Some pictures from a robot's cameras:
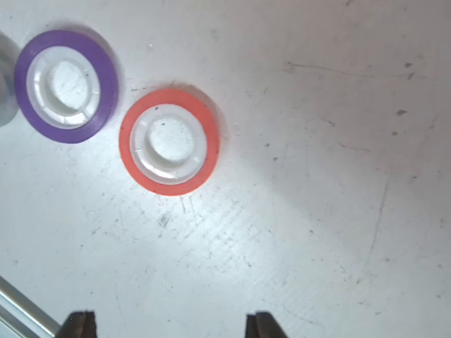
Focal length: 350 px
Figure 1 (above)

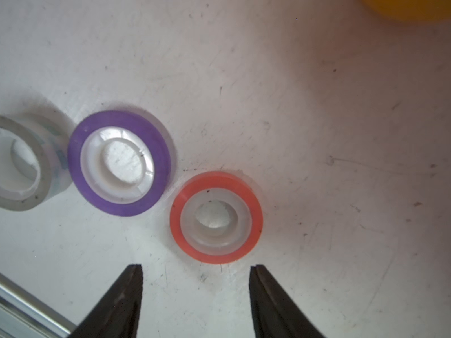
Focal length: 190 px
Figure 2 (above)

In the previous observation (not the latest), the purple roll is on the left.
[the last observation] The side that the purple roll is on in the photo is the left.
